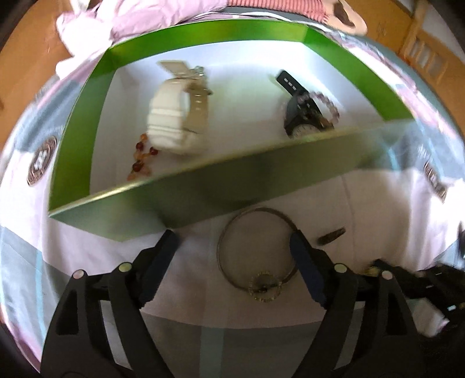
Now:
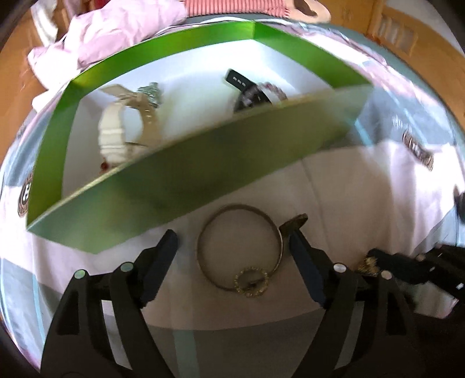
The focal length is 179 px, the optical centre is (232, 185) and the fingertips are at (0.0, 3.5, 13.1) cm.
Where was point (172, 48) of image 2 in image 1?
[218, 35]
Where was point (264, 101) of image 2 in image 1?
[314, 109]
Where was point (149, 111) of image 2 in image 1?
[201, 97]
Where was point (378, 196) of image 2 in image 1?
[398, 219]
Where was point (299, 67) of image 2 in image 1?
[345, 81]
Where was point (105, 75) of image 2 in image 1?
[143, 50]
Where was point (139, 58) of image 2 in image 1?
[181, 40]
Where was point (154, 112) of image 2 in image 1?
[206, 99]
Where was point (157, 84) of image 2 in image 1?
[203, 69]
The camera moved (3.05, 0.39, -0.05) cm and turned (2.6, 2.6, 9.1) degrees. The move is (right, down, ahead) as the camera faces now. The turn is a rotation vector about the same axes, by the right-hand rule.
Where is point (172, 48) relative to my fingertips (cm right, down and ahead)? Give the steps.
In image 1: (218, 35)
Lens distortion: too large to triangulate
Depth by eye ≈ 17.4 cm
Right of the camera ≈ -7.8 cm
Down from the camera ≈ -18.0 cm
Offset = (right, down, depth) − fingertips = (-7.8, -18.0, 17.4) − (0.0, 3.5, 13.1) = (-7.8, -21.5, 4.3) cm
Between the fingers? no
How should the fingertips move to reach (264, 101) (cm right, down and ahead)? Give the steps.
In image 1: (314, 109)
Lens distortion: too large to triangulate
Depth by eye ≈ 15.9 cm
Right of the camera ≈ 3.1 cm
Down from the camera ≈ -8.2 cm
Offset = (right, down, depth) − fingertips = (3.1, -8.2, 15.9) − (0.0, 3.5, 13.1) = (3.1, -11.7, 2.8) cm
Between the fingers? no
